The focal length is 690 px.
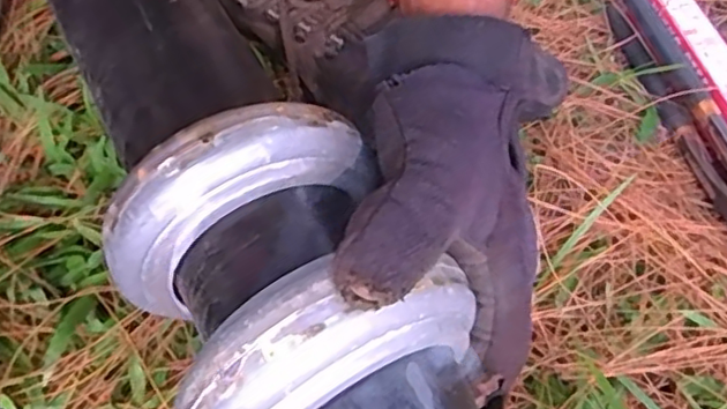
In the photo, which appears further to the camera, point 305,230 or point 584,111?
point 584,111

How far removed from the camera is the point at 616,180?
41.1 cm

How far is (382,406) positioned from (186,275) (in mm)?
106

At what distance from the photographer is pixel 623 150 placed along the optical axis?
435 mm

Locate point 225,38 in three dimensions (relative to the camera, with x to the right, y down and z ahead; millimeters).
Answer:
(-73, -89, 368)

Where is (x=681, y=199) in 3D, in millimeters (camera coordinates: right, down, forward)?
(195, -3, 410)

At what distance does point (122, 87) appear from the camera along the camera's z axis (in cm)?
35.1

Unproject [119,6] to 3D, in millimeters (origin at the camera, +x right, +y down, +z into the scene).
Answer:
(-128, -104, 366)

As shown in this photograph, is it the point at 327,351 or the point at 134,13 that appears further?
the point at 134,13

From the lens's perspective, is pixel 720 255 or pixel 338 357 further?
pixel 720 255

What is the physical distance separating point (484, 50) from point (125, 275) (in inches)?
7.19

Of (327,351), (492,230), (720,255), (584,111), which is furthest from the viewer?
(584,111)

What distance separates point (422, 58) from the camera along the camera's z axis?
0.299 metres

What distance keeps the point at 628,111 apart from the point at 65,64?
40.9cm

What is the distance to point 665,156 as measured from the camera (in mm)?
434

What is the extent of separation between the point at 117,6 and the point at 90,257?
164mm

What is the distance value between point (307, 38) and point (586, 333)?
0.251 meters

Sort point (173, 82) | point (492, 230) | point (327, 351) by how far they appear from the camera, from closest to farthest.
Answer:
point (327, 351), point (492, 230), point (173, 82)

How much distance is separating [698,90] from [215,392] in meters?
0.340

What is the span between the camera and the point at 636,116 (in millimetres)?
449

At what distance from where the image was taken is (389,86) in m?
0.297

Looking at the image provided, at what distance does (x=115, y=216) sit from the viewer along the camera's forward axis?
0.295 meters

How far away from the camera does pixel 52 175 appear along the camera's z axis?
19.62 inches
